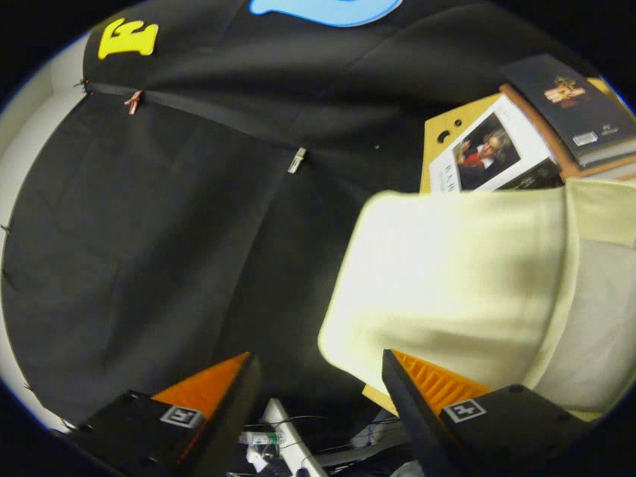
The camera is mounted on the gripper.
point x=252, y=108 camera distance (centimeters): 68.2
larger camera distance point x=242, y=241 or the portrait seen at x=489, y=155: point x=242, y=241
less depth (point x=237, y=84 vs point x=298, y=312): point x=237, y=84
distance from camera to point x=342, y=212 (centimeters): 88.5
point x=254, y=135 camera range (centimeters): 77.8
